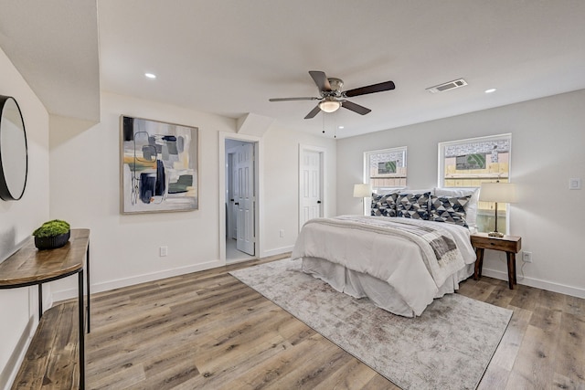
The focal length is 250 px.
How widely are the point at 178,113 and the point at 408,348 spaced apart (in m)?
3.72

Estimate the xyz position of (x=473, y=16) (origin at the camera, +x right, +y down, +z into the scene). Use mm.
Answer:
(1222, -1200, 1657)

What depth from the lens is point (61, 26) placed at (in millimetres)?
1229

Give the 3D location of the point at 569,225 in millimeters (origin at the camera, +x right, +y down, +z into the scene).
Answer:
(3281, 358, 2920)

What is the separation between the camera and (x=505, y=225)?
3.45 metres

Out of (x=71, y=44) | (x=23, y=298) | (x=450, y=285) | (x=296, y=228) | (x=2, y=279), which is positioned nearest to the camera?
(x=2, y=279)

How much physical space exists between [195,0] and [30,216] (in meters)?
2.06

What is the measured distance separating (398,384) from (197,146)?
345cm

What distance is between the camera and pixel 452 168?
3.95 meters

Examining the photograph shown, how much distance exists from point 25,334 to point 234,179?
3719mm

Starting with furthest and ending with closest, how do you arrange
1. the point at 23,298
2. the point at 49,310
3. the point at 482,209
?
the point at 482,209 → the point at 49,310 → the point at 23,298

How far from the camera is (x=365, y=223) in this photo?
123 inches

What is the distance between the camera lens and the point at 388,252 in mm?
2479

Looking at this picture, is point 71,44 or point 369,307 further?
point 369,307

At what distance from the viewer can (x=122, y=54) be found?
211 centimetres

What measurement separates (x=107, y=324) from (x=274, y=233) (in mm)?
2766

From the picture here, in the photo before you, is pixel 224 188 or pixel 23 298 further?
pixel 224 188

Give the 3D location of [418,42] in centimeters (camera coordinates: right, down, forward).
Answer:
(99, -120, 194)

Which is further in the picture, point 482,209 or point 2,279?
point 482,209

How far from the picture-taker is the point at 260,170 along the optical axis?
4324mm

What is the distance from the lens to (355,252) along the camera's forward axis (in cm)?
277

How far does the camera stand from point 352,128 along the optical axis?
4.72m

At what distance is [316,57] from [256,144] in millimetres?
2343
